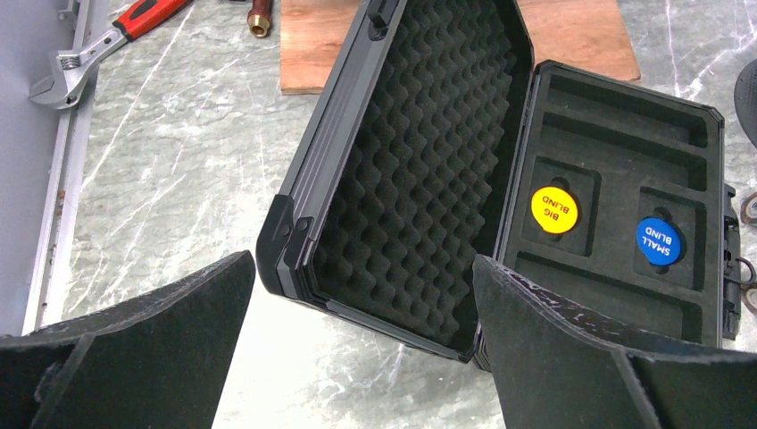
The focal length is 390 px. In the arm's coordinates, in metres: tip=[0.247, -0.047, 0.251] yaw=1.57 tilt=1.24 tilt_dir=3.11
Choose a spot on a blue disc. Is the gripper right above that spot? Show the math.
Blue disc: pixel (658, 240)
Spot straight below the gripper: (356, 294)
Gap right in the picture: about 0.299 m
Gap up in the picture: about 0.074 m
Picture right, in the arm's axes = (cos(yaw), sin(yaw)) = (cos(1.57), sin(1.57)) = (0.001, 1.000)
Picture up, in the arm's axes = (-sin(yaw), cos(yaw)) = (-1.000, 0.001)
Move = gap right * picture right + gap up * picture up = 0.299 * (0.001, 1.000) + 0.074 * (-1.000, 0.001) = (-0.074, 0.299) m
Target = tip + move = (0.247, -0.047) + (-0.074, 0.299) = (0.173, 0.252) m
Distance to move = sqrt((-0.074)^2 + 0.299^2) = 0.308 m
Lined up (within 0.02 m)? 0.308 >= 0.02, so no
